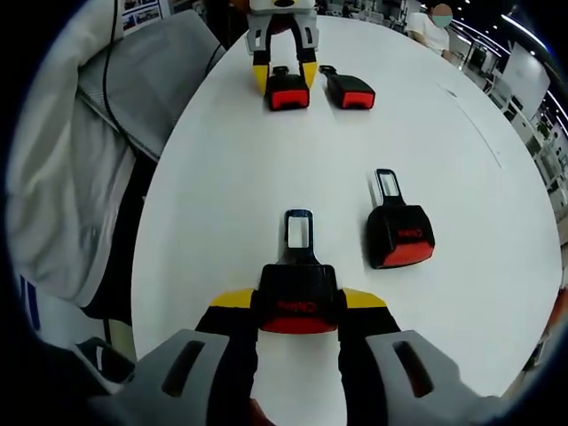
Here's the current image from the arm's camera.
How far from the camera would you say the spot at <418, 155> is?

186 millimeters.

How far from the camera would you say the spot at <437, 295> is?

116 millimeters.

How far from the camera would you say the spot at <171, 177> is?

176 millimeters.

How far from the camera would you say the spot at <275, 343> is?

110 millimeters.

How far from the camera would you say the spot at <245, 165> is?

179 millimeters.

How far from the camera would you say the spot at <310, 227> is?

145 millimeters.

